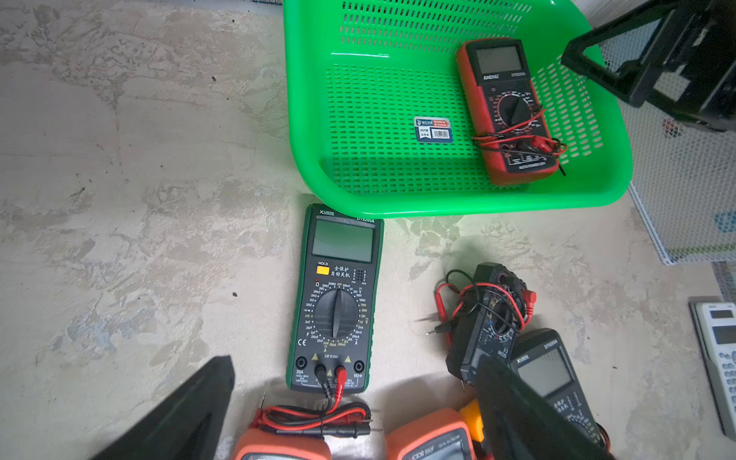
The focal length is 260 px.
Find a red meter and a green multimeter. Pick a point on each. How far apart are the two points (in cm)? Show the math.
Red meter: pixel (519, 149), depth: about 31.6 cm
Green multimeter: pixel (341, 240), depth: about 26.8 cm
Offset across the image: about 23.9 cm
Depth offset = 31.6 - 26.8 = 4.8 cm
Distance = sqrt(offset across the image^2 + depth offset^2) = sqrt(23.9^2 + 4.8^2) = 24.4 cm
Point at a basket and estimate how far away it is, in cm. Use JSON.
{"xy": [372, 68], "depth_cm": 34.7}
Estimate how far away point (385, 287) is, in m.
0.291
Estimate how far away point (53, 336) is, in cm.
21.5
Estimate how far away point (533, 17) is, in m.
0.327
